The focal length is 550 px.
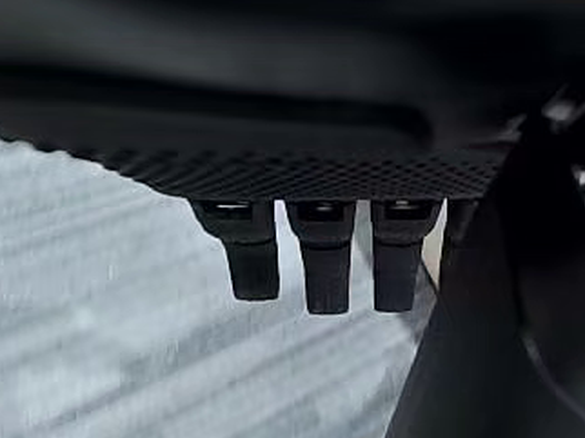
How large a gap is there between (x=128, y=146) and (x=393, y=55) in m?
0.039

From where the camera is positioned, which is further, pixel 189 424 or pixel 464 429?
pixel 189 424

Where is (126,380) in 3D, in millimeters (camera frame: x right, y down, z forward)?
(-172, 172, 606)

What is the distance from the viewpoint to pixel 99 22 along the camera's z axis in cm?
5.8

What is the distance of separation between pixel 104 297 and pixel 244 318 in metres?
0.150

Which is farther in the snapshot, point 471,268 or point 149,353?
point 149,353

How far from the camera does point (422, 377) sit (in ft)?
0.247

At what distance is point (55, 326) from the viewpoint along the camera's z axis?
61.5cm

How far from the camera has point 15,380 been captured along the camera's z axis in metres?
0.594

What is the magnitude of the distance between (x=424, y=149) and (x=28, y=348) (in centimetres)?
62.0

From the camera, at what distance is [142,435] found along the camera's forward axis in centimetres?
59.1

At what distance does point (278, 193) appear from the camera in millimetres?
99

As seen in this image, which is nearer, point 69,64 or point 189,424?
point 69,64

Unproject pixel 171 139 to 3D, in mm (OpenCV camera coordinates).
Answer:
(-15, -10, 76)

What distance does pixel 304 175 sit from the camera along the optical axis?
0.290 ft

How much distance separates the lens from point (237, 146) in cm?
7.7

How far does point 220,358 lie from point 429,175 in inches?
22.65

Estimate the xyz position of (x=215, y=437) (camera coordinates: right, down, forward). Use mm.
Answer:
(-82, 237, 601)

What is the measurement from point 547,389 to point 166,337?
0.605m

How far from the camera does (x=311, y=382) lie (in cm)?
63.2
